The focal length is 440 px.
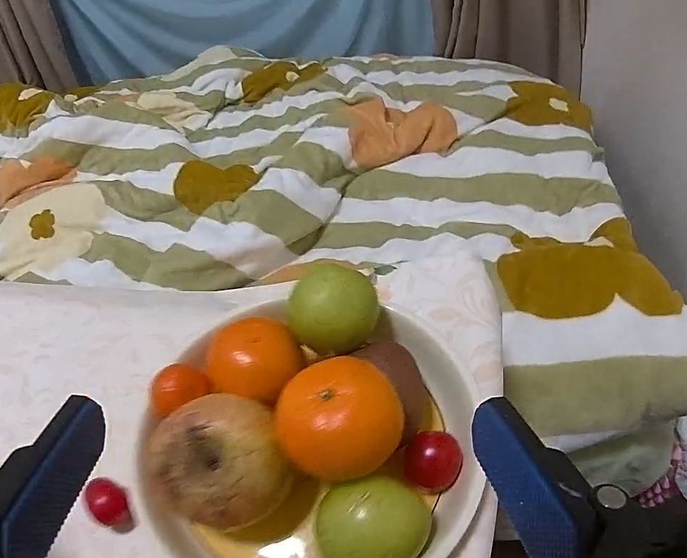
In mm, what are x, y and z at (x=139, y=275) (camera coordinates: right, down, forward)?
(-307, -6, 617)

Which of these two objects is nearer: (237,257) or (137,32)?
(237,257)

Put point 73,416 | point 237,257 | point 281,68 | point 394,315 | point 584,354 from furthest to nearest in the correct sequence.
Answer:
point 281,68
point 237,257
point 584,354
point 394,315
point 73,416

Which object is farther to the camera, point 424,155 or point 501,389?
point 424,155

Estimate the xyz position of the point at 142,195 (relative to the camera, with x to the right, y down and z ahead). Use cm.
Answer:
(-36.2, -15.4, 73.2)

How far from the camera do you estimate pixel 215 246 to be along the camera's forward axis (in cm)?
57.1

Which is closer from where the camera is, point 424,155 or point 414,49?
point 424,155

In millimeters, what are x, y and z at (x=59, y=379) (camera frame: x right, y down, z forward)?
(-226, 83, 295)

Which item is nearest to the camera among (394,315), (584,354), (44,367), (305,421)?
(305,421)

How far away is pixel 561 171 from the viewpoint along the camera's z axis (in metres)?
0.671

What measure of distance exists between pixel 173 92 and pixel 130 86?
31.5 cm

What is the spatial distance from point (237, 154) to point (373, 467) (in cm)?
76.6

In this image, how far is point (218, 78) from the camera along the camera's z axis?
103.5 centimetres

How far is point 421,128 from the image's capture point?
2.575ft

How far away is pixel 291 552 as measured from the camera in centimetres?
20.3

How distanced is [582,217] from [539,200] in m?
0.077

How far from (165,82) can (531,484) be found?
1293 mm

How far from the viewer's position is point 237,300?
355 millimetres

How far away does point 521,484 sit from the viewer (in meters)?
0.083

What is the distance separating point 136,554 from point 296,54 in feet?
4.841

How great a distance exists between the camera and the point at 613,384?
370mm

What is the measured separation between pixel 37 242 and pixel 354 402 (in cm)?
79.9

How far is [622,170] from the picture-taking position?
2.846 ft
